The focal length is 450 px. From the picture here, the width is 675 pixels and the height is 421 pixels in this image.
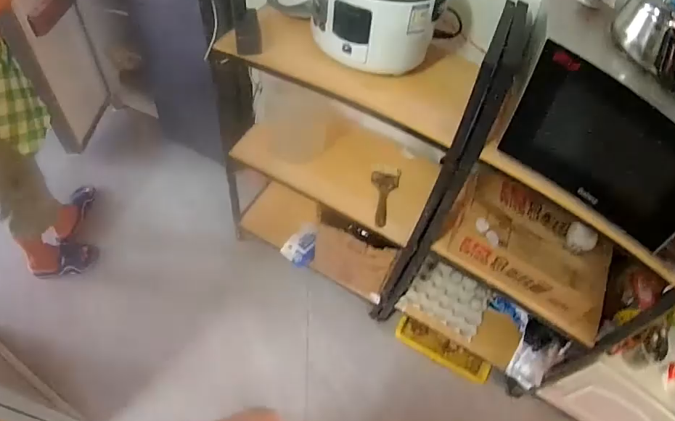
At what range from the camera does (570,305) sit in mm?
986

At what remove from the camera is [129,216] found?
1581mm

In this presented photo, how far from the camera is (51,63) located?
1301 mm

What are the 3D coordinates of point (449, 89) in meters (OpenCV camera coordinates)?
(0.255, -0.262, 0.936)

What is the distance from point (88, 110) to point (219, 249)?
864 mm

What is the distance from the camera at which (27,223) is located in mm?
1136

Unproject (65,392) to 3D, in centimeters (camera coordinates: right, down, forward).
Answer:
(-89.3, 61.8, 120.6)

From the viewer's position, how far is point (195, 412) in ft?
4.060

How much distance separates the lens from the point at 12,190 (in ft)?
3.371

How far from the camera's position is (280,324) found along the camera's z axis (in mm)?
1475

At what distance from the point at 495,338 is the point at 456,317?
0.168 m

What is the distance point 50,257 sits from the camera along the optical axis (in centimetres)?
135.2

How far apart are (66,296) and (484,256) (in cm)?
139.1

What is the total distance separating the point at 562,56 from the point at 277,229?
45.38 inches

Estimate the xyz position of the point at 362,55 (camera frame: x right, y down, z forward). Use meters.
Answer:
(0.061, -0.298, 0.833)

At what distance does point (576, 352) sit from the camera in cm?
111.5
